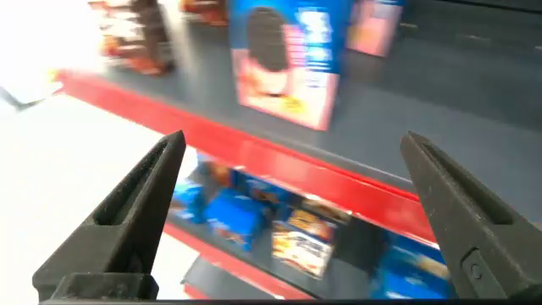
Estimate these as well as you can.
What is the depth value of the blue cookie box at <288, 63>? Write "N/A" for anything that's not in the picture.
=> 0.242 m.
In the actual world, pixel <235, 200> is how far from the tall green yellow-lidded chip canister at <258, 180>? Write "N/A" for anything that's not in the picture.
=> N/A
How much extra distance from the camera does pixel <19, 239> have compared with pixel <202, 85>?
=> 0.839 m.
